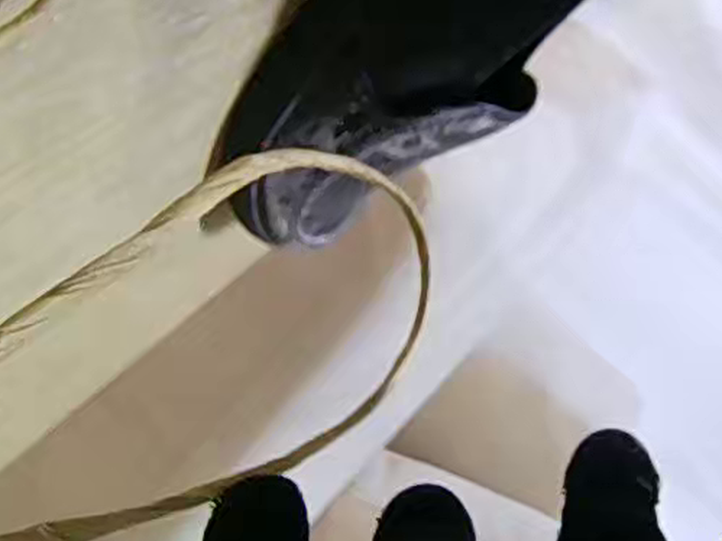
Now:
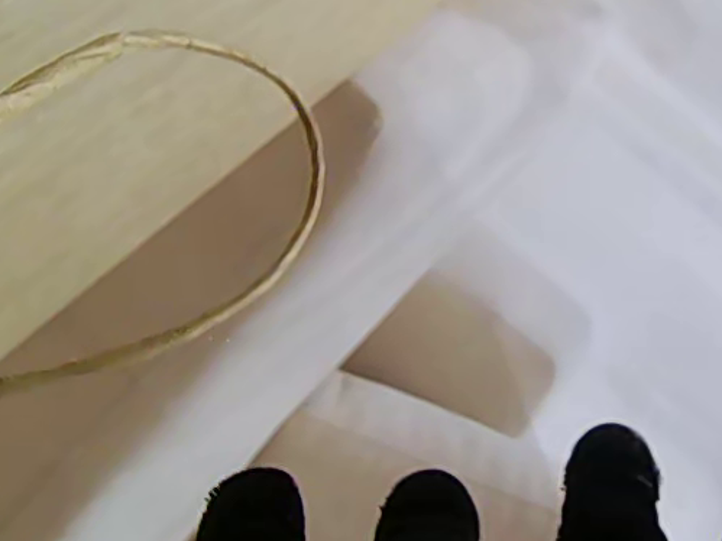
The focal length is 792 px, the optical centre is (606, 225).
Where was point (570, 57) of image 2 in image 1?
[617, 126]
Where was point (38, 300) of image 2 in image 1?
[87, 376]
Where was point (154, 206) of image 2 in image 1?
[205, 279]
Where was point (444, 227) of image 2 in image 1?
[492, 300]
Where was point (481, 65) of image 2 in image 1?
[528, 135]
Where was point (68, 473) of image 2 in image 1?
out of view
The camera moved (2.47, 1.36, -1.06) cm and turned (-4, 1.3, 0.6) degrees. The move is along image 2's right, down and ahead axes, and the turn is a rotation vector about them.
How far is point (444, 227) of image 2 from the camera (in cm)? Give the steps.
In image 1: (492, 300)
Lens distortion: small
Corrected for the turn = (492, 300) rotated by (4, -1.3, -0.6) degrees = (475, 246)
Shift in x = 475 − 444 = 31 px
Pixels from centre = 475 − 606 = -131 px
Depth = (focal length × move right − pixels from centre × move ahead) ÷ shift = (792 × 2.47 − (-131) × (-1.06)) ÷ 31 = (1956.24 − 138.86) ÷ 31 = 1817.38 ÷ 31 = 58.6 cm
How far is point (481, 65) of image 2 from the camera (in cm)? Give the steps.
In image 1: (528, 135)
Lens distortion: small
Corrected for the turn = (528, 135) rotated by (4, -1.3, -0.6) degrees = (508, 79)
Shift in x = 508 − 481 = 27 px
Pixels from centre = 508 − 606 = -98 px
Depth = (focal length × move right − pixels from centre × move ahead) ÷ shift = (792 × 2.47 − (-98) × (-1.06)) ÷ 27 = (1956.24 − 103.88) ÷ 27 = 1852.36 ÷ 27 = 68.6 cm
